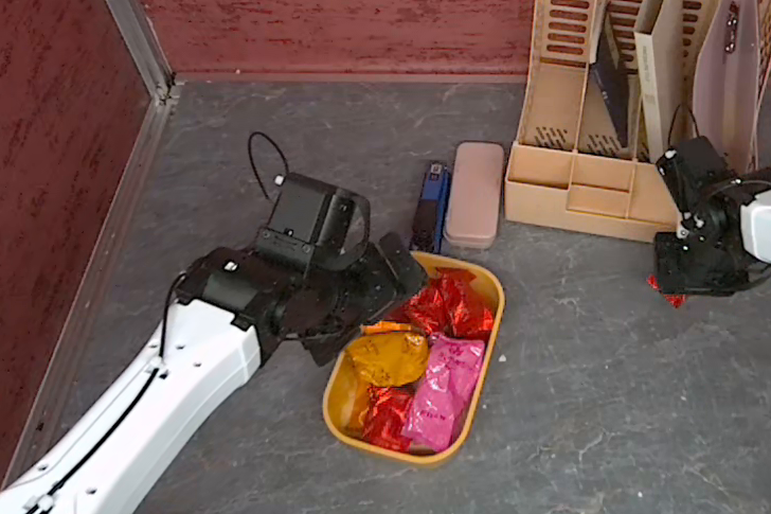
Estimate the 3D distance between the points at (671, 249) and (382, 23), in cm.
58.0
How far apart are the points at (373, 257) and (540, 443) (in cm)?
32.4
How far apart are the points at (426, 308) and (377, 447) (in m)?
0.162
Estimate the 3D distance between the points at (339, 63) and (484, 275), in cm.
50.1
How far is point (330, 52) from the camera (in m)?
1.240
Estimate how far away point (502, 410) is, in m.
0.899
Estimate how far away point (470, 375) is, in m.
0.854
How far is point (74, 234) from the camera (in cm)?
103.5
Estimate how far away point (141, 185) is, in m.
1.129
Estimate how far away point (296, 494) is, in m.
0.836
